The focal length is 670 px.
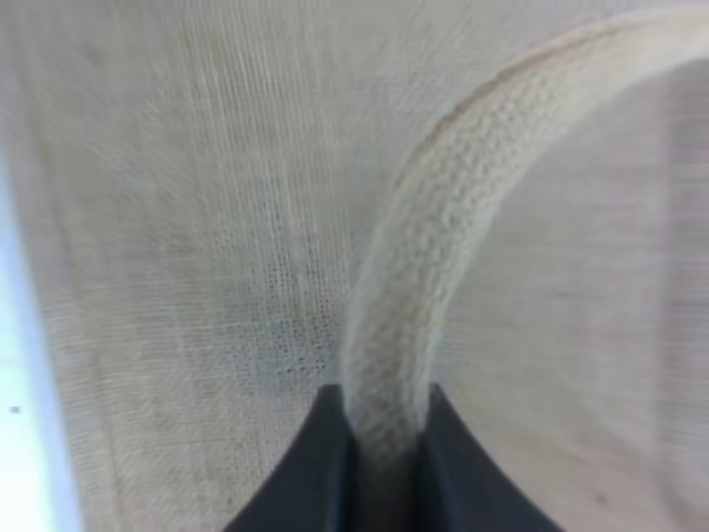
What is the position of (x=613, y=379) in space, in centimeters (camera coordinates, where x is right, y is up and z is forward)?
(6.4, -2.7, 17.1)

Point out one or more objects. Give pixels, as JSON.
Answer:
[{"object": "handle", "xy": [410, 321]}]

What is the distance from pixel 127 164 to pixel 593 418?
13.1 cm

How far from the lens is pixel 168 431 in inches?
6.65

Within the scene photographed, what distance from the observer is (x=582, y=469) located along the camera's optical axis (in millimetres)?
176

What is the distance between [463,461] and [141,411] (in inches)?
4.03

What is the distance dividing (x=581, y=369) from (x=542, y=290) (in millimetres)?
23

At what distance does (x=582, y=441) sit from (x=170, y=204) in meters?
0.12

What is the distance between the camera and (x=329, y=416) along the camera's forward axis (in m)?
0.11

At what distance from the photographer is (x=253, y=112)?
156 mm

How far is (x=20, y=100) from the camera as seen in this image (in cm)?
15.5

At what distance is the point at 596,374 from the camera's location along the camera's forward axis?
171mm

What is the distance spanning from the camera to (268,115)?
0.16 m

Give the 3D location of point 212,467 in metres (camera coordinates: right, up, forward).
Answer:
(-0.038, -0.050, 0.171)

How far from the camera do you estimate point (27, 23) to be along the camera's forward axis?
0.15m
